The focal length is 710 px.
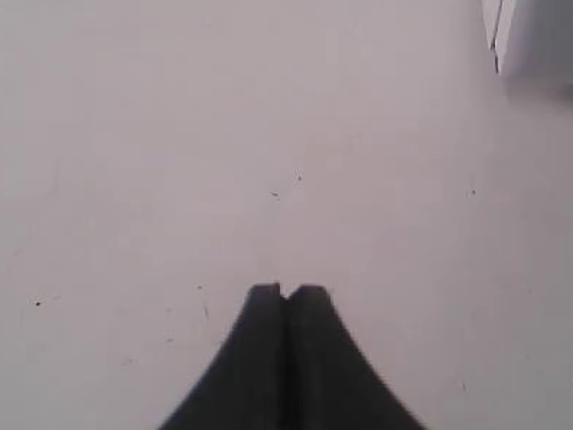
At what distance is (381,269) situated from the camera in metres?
0.289

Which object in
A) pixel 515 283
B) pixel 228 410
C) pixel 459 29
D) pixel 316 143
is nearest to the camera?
pixel 228 410

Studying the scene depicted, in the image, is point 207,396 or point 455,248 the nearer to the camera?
point 207,396

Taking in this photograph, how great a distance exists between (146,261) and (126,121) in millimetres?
96

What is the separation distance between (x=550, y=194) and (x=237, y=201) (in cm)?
13.8

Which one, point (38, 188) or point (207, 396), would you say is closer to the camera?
point (207, 396)

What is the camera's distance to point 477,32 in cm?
40.6

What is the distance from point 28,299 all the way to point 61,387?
44 mm

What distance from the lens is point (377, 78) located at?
380 millimetres

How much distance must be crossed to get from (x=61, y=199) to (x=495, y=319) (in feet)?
0.623

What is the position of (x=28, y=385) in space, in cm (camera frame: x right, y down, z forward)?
(-8.9, 5.9, 25.4)

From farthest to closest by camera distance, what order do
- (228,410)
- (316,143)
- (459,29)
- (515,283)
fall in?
(459,29) → (316,143) → (515,283) → (228,410)

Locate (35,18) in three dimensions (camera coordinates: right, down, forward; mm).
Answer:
(-156, -122, 431)

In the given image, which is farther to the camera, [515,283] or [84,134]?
[84,134]

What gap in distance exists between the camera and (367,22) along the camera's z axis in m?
0.420

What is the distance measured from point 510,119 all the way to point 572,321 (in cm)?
11.9

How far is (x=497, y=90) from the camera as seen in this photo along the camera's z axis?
0.369 meters

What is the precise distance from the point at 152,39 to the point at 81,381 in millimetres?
225

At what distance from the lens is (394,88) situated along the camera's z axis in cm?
37.3

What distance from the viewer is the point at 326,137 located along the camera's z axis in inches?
13.64

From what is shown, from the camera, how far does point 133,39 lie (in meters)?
0.412

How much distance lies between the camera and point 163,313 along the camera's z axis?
0.274 meters

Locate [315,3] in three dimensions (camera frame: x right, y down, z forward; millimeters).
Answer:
(18, -133, 436)
